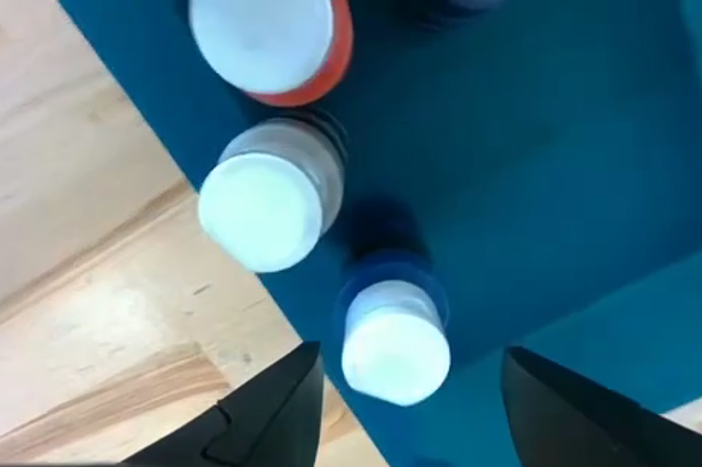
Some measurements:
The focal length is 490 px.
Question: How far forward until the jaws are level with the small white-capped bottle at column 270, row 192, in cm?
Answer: 0.9 centimetres

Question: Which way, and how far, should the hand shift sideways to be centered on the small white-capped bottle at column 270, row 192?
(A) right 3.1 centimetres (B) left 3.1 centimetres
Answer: (B) left 3.1 centimetres

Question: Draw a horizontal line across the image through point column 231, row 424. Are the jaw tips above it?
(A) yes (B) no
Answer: (A) yes

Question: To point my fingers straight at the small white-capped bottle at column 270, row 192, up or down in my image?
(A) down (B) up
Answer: (B) up

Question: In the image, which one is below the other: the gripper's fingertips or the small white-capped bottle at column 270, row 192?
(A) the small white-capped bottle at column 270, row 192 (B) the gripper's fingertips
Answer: (B) the gripper's fingertips

